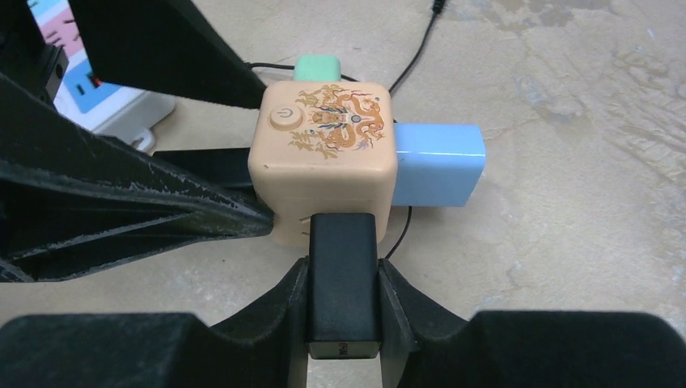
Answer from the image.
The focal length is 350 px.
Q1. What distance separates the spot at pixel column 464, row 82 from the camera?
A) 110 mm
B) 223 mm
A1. B

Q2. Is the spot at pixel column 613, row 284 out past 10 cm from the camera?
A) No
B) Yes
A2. B

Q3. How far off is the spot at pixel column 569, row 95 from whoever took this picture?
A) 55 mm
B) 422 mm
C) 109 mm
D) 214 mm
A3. D

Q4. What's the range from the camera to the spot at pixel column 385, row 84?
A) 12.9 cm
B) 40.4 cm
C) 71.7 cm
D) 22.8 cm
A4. D

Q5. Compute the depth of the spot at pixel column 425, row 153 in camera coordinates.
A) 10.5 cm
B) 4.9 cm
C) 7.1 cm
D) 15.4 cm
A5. D

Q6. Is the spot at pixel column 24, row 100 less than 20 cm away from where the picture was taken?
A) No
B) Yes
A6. B

